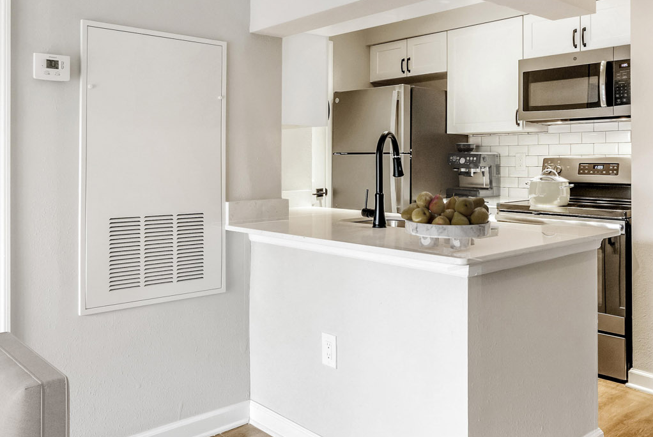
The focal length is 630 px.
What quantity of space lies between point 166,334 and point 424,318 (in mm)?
1123

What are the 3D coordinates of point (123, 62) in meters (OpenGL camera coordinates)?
(-0.79, 0.61, -2.40)

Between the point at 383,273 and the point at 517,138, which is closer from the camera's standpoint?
the point at 383,273

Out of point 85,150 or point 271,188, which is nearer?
point 85,150

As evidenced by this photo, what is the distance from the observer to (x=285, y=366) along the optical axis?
2744 millimetres

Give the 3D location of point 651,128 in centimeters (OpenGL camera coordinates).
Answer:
(167, 47, -323)

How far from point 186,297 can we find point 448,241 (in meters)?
1.15

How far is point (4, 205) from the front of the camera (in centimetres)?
217

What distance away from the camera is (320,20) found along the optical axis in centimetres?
260

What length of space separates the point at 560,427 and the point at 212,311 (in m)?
1.47

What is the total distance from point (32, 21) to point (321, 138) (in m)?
2.94

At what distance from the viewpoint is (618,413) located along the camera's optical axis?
3.07 meters

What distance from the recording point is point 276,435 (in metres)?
2.77

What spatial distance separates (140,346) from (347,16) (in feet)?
5.18

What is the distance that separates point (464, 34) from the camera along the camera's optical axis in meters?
4.33

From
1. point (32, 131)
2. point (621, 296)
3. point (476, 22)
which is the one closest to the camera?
point (32, 131)

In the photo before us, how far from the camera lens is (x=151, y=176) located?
252 centimetres

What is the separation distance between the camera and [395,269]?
87.2 inches

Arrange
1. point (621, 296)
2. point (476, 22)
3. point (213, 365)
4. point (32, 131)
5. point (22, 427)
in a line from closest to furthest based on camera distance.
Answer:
point (22, 427) < point (32, 131) < point (213, 365) < point (621, 296) < point (476, 22)

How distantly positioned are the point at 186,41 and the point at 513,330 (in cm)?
170

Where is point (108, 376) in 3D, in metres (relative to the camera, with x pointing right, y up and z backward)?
(-0.85, -0.61, -2.47)

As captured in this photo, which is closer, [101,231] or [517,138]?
[101,231]

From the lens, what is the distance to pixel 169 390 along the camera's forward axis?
2658 mm
